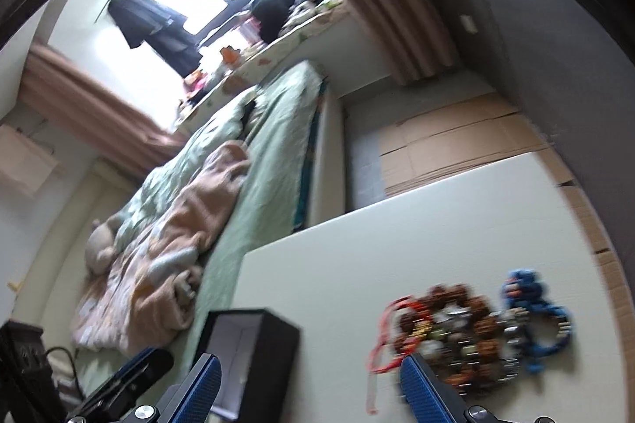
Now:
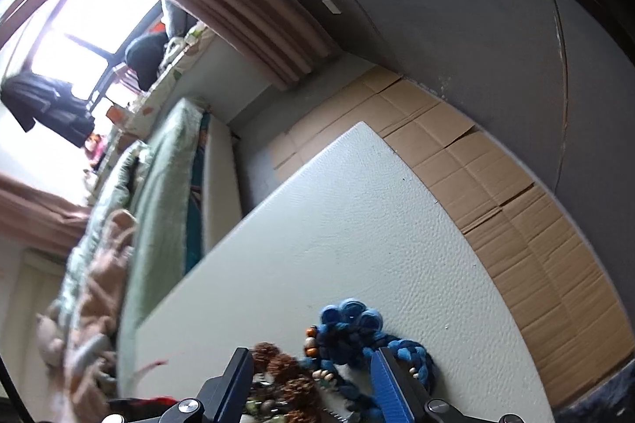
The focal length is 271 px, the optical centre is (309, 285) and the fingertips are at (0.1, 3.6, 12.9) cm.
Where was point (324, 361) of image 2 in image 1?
[523, 301]
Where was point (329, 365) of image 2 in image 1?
[527, 304]
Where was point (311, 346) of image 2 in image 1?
[515, 289]
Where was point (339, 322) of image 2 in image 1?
[525, 281]
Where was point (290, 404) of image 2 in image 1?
[481, 336]
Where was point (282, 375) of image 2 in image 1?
[479, 312]
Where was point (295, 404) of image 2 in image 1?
[485, 336]
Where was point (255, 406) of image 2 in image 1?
[442, 335]
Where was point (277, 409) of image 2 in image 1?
[466, 341]
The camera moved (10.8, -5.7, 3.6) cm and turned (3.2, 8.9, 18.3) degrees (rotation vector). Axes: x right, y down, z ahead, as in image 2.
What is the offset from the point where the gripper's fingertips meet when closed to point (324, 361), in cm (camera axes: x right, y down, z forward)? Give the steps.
Match in image 1: (523, 301)
Lens distortion: too large to triangulate
Estimated depth ≈ 12.9 cm
Right of the camera = (x - centre x) * depth / focal length = (324 - 309) * 12.9 / 271 = 0.7 cm
Down from the camera = (y - centre y) * depth / focal length = (361 - 285) * 12.9 / 271 = 3.6 cm
From the fingertips = (right, down, depth) - fingertips = (0.7, 3.6, 12.9) - (0.1, 3.6, 12.9) = (0.6, 0.0, 0.0) cm
Between the fingers? yes
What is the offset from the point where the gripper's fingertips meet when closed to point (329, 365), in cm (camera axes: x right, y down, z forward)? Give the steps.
Match in image 1: (527, 304)
Lens distortion: too large to triangulate
Estimated depth ≈ 12.8 cm
Right of the camera = (x - centre x) * depth / focal length = (329 - 309) * 12.8 / 271 = 0.9 cm
Down from the camera = (y - centre y) * depth / focal length = (365 - 285) * 12.8 / 271 = 3.8 cm
From the fingertips = (right, down, depth) - fingertips = (0.9, 3.8, 12.8) - (0.1, 3.6, 12.9) = (0.8, 0.2, -0.1) cm
Between the fingers? yes
